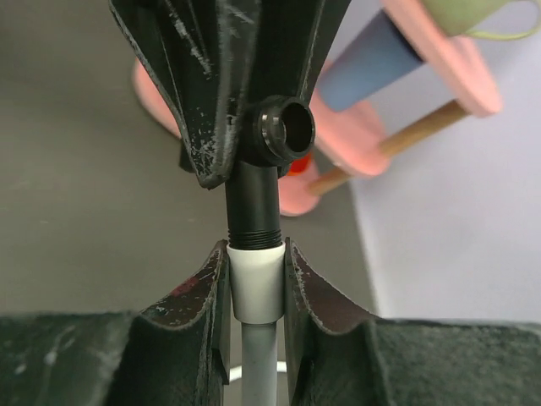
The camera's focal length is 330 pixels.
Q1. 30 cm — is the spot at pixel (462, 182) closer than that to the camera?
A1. no

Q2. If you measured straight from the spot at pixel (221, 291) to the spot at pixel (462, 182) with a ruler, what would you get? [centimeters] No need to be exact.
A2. ~66 cm

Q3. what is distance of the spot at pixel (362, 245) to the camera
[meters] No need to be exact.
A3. ~0.74 m

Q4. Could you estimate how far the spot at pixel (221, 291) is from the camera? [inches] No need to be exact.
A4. ~4 in

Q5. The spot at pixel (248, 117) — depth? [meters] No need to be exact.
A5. ~0.11 m

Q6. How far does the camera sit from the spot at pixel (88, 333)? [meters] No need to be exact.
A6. ~0.04 m

